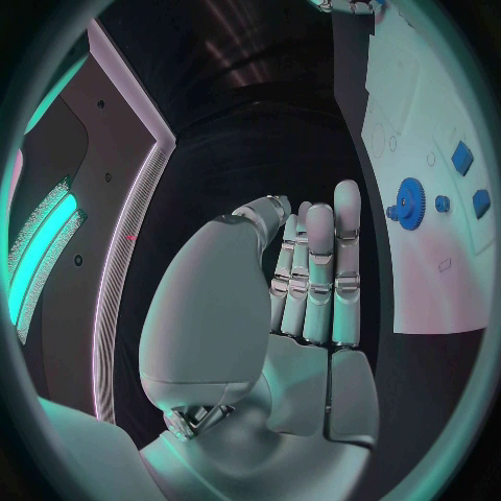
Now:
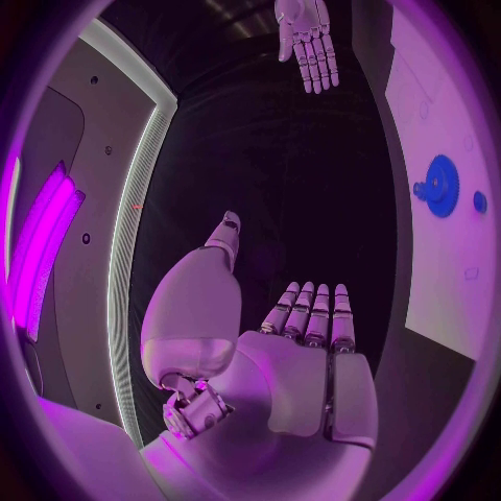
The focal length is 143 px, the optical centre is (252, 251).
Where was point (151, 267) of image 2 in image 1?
[142, 300]
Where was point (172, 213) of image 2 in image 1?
[166, 248]
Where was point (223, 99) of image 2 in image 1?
[219, 143]
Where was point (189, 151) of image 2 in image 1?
[185, 190]
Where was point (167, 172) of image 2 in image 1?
[163, 208]
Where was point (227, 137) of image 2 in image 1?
[221, 179]
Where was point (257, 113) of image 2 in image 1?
[249, 157]
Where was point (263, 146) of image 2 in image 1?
[255, 189]
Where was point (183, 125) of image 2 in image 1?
[180, 164]
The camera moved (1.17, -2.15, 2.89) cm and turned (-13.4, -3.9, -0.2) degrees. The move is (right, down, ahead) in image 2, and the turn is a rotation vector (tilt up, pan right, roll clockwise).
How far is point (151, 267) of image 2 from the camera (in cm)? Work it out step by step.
Match in image 1: (142, 300)
Lens distortion: too large to triangulate
Depth ≈ 106.0 cm
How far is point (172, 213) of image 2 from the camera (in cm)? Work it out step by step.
Match in image 1: (166, 248)
Lens distortion: too large to triangulate
Depth ≈ 99.3 cm
